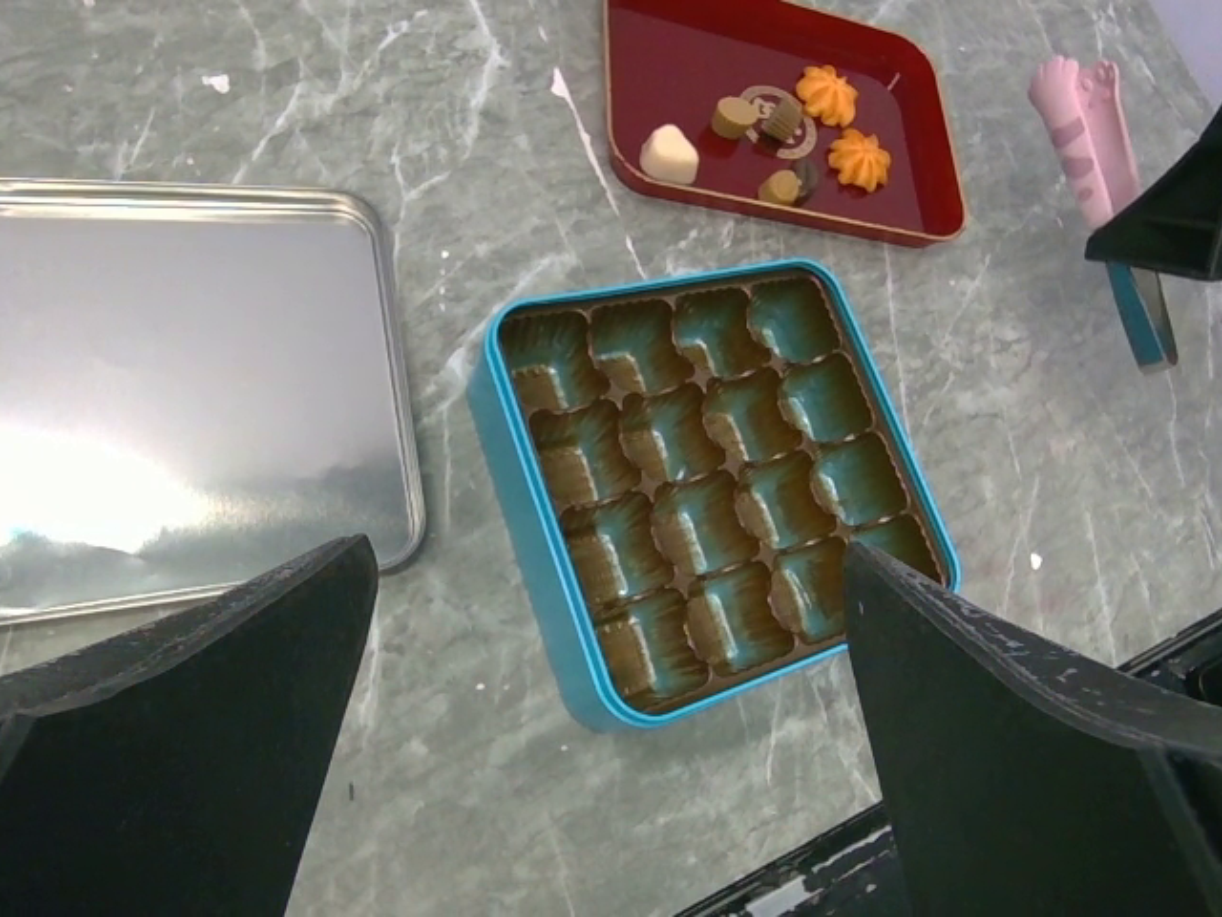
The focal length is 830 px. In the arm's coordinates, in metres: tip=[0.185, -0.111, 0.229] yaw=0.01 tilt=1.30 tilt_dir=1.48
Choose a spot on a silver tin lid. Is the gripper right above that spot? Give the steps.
Silver tin lid: at (153, 430)
Going straight down, the gripper lands at: (436, 695)
Error right in the image ≈ -0.125 m
Error up in the image ≈ 0.098 m
Image right, in the arm's axes = (cos(yaw), sin(yaw)) = (cos(0.01), sin(0.01)) = (1.000, 0.010)
Image up, in the arm's axes = (-sin(yaw), cos(yaw)) = (-0.010, 1.000)
Move = error right × image right + error up × image up = -0.125 × (1.000, 0.010) + 0.098 × (-0.010, 1.000) = (-0.126, 0.097) m
Goal = tip + move = (0.185, -0.111) + (-0.126, 0.097) = (0.059, -0.014) m
Distance to move = √((-0.126)² + 0.097²) = 0.159 m
Lined up (within 0.02 m)? 0.159 ≥ 0.02, so no
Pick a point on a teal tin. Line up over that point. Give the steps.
Teal tin: at (697, 449)
Going straight down, the gripper lands at: (436, 695)
Error right in the image ≈ 0.108 m
Error up in the image ≈ 0.117 m
Image right, in the arm's axes = (cos(yaw), sin(yaw)) = (cos(0.01), sin(0.01)) = (1.000, 0.010)
Image up, in the arm's axes = (-sin(yaw), cos(yaw)) = (-0.010, 1.000)
Move = error right × image right + error up × image up = 0.108 × (1.000, 0.010) + 0.117 × (-0.010, 1.000) = (0.107, 0.118) m
Goal = tip + move = (0.185, -0.111) + (0.107, 0.118) = (0.292, 0.007) m
Distance to move = √(0.107² + 0.118²) = 0.159 m
Already lined up (within 0.02 m)? 0.159 ≥ 0.02, so no
